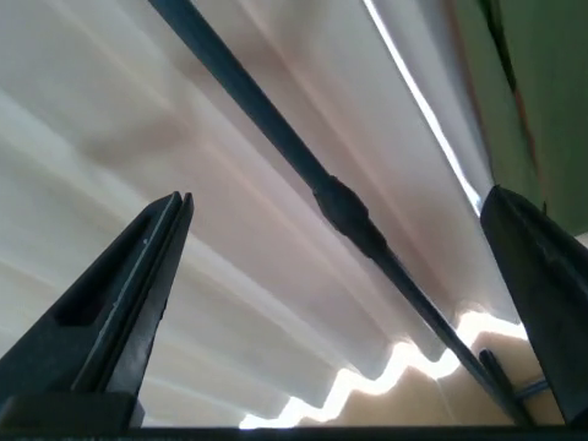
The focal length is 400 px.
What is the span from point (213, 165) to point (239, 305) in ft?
1.119

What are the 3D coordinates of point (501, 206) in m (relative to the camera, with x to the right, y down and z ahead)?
(0.075, -0.005, 0.142)

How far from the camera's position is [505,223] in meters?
0.139

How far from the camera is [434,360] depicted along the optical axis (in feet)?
3.493

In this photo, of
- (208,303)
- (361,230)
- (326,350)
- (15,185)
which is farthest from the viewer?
(326,350)

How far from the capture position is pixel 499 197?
145 millimetres

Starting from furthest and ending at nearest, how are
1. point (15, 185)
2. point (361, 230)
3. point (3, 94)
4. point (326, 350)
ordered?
point (326, 350) → point (15, 185) → point (3, 94) → point (361, 230)

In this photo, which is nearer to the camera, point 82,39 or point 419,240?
point 82,39

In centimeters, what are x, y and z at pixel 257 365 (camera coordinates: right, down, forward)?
(-8.8, 35.4, 96.9)

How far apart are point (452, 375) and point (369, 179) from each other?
653mm

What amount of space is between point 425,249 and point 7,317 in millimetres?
796

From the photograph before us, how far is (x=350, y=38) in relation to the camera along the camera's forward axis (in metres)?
0.494

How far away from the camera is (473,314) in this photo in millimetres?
1006

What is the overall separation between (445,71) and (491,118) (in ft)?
0.278

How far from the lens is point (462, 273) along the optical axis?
877 millimetres

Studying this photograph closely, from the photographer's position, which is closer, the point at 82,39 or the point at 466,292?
the point at 82,39

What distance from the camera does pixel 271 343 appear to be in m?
0.959

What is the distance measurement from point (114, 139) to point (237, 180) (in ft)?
0.616

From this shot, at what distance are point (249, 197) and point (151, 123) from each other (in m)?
0.195

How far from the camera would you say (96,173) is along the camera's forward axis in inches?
21.67

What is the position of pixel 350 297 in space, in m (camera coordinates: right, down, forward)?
(0.130, 0.176, 0.909)

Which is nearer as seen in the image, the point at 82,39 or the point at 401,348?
the point at 82,39

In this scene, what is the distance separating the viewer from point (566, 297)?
10.4cm
